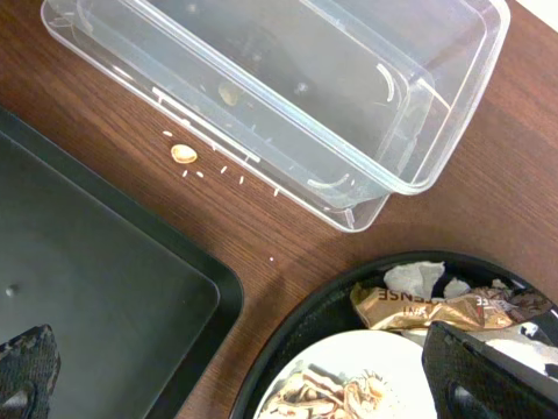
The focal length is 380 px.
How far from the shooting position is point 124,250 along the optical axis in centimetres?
27.1

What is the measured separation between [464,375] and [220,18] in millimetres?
344

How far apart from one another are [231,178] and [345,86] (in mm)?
146

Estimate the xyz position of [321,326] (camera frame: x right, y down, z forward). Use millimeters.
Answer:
(33, 92, 302)

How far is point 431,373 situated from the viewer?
0.313 feet

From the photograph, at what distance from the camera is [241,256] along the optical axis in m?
0.30

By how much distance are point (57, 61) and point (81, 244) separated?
0.497 ft

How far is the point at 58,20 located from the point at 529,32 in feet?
1.64

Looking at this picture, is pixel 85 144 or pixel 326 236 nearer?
pixel 85 144

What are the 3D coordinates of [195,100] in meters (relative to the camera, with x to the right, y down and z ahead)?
(-0.069, -0.090, 0.306)

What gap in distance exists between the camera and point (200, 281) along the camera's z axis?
283 mm

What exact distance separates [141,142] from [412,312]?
0.24 metres

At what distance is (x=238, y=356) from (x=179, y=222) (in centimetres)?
11.1

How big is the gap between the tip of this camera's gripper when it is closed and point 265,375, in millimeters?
192

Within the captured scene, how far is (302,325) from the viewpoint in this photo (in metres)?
0.29

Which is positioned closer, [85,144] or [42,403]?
[42,403]

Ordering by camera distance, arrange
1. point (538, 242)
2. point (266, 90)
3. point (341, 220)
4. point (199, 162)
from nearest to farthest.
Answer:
point (266, 90) → point (199, 162) → point (341, 220) → point (538, 242)

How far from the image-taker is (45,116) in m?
0.28

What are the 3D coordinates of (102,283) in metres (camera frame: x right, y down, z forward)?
(-0.127, 0.053, 0.261)

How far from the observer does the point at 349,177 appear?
1.068ft

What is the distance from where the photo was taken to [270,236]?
1.015ft

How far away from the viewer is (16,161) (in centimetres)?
25.9

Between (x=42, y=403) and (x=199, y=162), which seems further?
(x=199, y=162)

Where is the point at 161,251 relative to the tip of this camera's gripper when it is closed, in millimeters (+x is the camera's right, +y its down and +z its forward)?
(-79, -2, 184)

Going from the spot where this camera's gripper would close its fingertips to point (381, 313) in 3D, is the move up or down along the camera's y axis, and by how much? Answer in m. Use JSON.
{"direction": "down", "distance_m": 0.041}

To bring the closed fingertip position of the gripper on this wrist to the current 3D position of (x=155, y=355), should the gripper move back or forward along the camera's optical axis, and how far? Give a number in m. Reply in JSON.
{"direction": "forward", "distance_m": 0.168}

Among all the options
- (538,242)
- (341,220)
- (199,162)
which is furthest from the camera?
(538,242)
